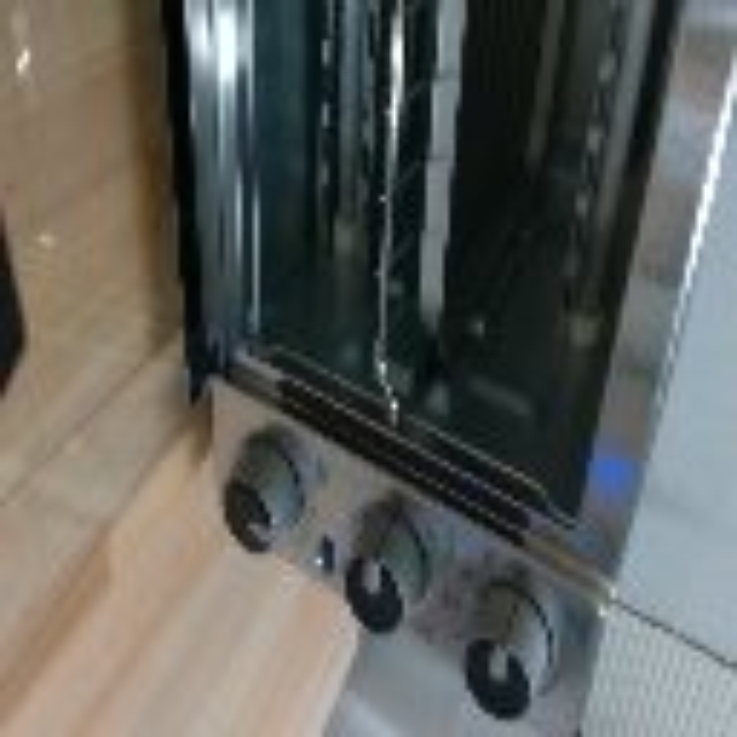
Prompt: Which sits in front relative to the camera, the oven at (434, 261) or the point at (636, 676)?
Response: the oven at (434, 261)

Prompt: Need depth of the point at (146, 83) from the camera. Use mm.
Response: about 288 millimeters

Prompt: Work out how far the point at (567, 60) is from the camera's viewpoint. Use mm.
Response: about 479 millimeters

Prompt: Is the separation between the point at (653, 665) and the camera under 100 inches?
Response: yes

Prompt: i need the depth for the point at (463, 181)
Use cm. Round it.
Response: about 32 centimeters

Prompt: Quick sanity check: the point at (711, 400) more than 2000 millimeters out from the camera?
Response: no

